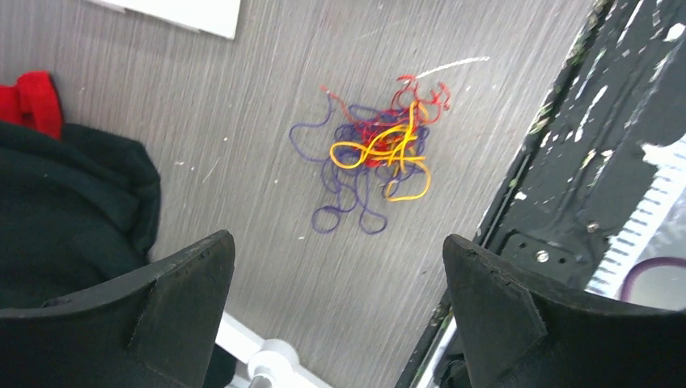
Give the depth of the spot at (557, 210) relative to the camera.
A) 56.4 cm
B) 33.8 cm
B)
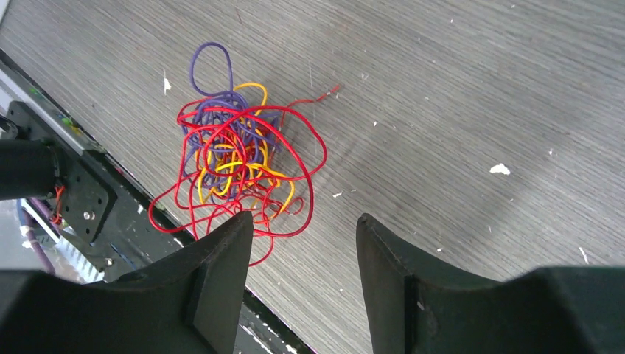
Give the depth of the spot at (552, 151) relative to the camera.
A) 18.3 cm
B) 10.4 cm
A)
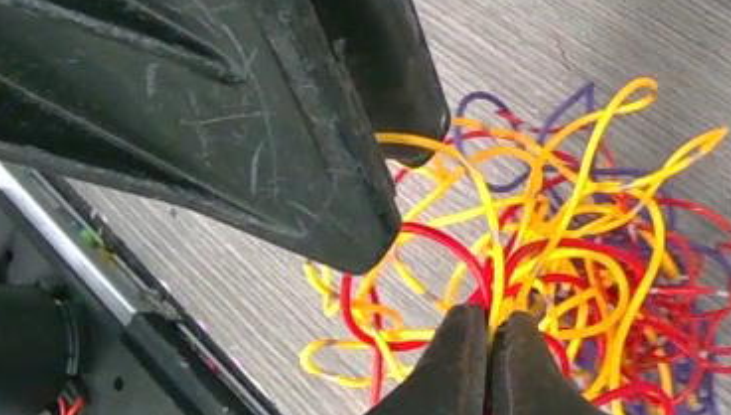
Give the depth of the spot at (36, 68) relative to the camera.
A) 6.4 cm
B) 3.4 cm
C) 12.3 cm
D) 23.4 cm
C)
